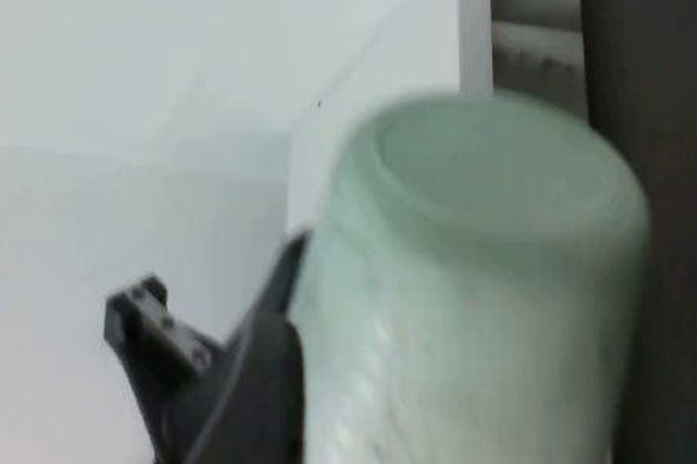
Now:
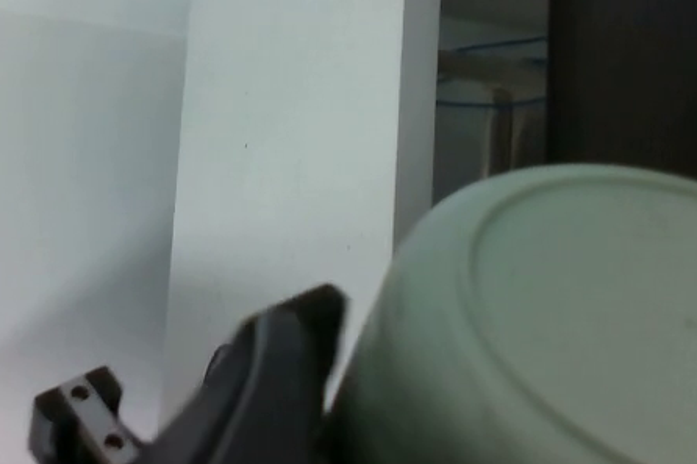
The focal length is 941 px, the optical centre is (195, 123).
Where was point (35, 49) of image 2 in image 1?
[151, 192]
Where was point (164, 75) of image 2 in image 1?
[269, 213]
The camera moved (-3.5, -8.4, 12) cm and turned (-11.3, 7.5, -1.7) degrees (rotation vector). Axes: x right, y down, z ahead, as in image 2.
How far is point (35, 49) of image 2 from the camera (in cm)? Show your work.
Match in image 1: (151, 192)
Lens distortion: small
Without the rotation = (151, 192) rotated by (11.3, -7.5, 1.7) degrees = (26, 2)
Disparity in y = 2 - 49 = -47 px
Pixels from centre = 2 - 123 = -121 px
Depth = (focal length · move down - pixels from centre · move ahead) / disparity = (941 · (-8.4) - (-121) · 12) / (-47) = (-7904.4 - (-1452)) / (-47) = -6452.4 / (-47) = 137.3 cm
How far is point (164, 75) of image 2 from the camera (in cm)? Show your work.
Match in image 1: (269, 213)
Lens distortion: small
Without the rotation = (269, 213) rotated by (11.3, -7.5, 1.7) degrees = (145, 27)
Disparity in y = 27 - 75 = -48 px
Pixels from centre = 27 - 123 = -96 px
Depth = (focal length · move down - pixels from centre · move ahead) / disparity = (941 · (-8.4) - (-96) · 12) / (-48) = (-7904.4 - (-1152)) / (-48) = -6752.4 / (-48) = 140.7 cm
